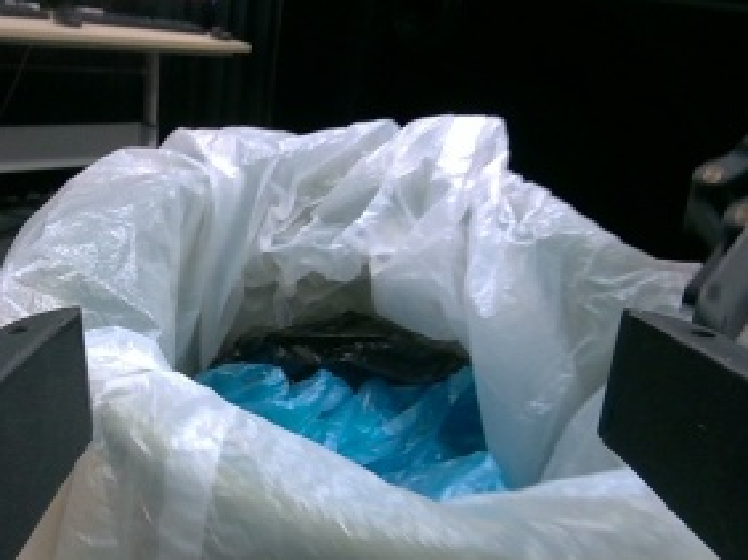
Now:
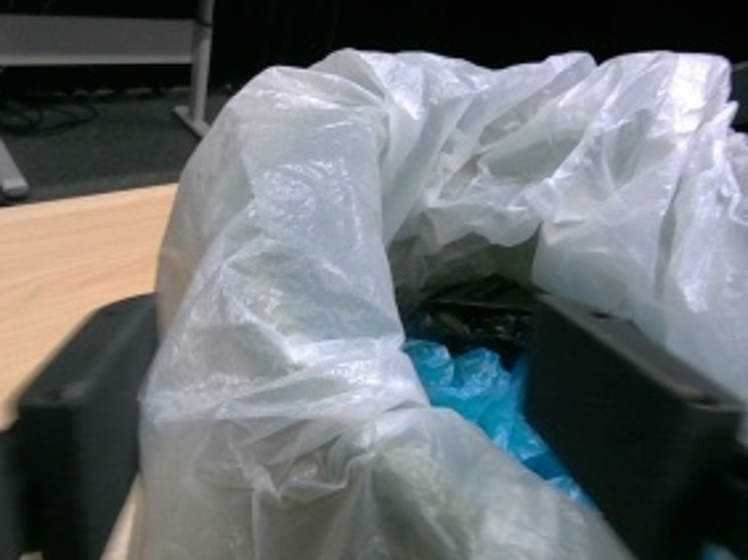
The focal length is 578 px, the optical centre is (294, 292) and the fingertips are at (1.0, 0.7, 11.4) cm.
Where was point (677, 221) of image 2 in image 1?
[469, 246]
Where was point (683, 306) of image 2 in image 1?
[477, 315]
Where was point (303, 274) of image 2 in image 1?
[74, 285]
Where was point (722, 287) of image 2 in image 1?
[502, 295]
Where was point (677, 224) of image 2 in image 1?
[469, 248]
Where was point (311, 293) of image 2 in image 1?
[81, 299]
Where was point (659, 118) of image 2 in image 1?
[437, 163]
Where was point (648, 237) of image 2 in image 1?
[443, 259]
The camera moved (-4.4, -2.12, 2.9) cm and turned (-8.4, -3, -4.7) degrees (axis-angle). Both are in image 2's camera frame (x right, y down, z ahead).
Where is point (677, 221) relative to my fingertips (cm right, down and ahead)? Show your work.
In image 1: (469, 246)
Lens distortion: small
Without the rotation = (469, 246) rotated by (8.4, 3, 4.7) degrees = (514, 174)
Shift in x = 514 - 677 = -163 px
Pixels from centre = 514 - 294 = 220 px
Depth = (focal length · move right - pixels from centre · move ahead) / shift = (578 · (-4.4) - 220 · 2.9) / (-163) = (-2543.2 - 638) / (-163) = -3181.2 / (-163) = 19.5 cm
Right of the camera ≈ 13.1 cm
Down from the camera ≈ -2.4 cm
Offset = (right, down, depth) - fingertips = (13.1, -2.4, 19.5) - (1.0, 0.7, 11.4) = (12.1, -3.1, 8.1) cm
Between the fingers? no
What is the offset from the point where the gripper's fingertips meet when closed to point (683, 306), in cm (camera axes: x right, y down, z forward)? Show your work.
In image 1: (477, 315)
Lens distortion: small
Without the rotation = (477, 315) rotated by (8.4, 3, 4.7) degrees = (512, 246)
Shift in x = 512 - 683 = -171 px
Pixels from centre = 512 - 294 = 218 px
Depth = (focal length · move right - pixels from centre · move ahead) / shift = (578 · (-4.4) - 218 · 2.9) / (-171) = (-2543.2 - 632.2) / (-171) = -3175.4 / (-171) = 18.6 cm
Right of the camera ≈ 12.7 cm
Down from the camera ≈ 0.5 cm
Offset = (right, down, depth) - fingertips = (12.7, 0.5, 18.6) - (1.0, 0.7, 11.4) = (11.7, -0.2, 7.2) cm
Between the fingers? no
